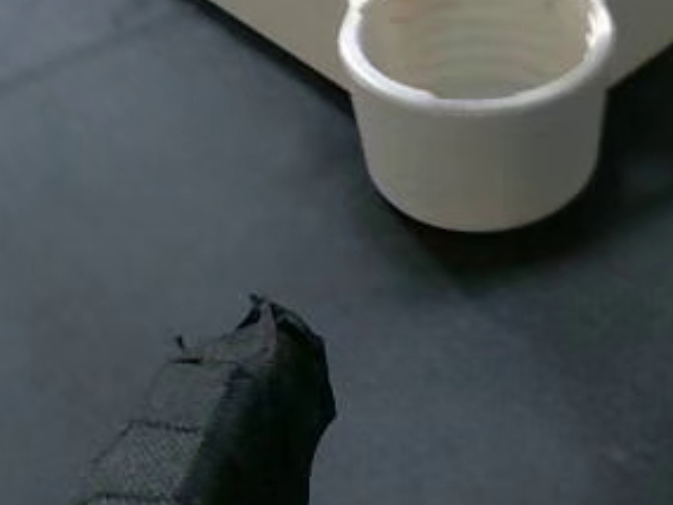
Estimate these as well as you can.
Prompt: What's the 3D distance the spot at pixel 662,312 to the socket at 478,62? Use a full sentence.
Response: The straight-line distance between the spot at pixel 662,312 and the socket at 478,62 is 0.073 metres.

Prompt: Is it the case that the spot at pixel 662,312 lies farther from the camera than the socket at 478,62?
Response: No

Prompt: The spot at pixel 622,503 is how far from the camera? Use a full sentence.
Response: The spot at pixel 622,503 has a depth from the camera of 0.156 metres.

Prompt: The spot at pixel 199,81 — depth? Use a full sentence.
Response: The spot at pixel 199,81 is at a depth of 0.260 metres.

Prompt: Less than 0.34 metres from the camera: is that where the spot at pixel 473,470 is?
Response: Yes

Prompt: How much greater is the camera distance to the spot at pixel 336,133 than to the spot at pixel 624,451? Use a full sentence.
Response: Compared with the spot at pixel 624,451, the spot at pixel 336,133 is farther from the lens by 0.074 metres.

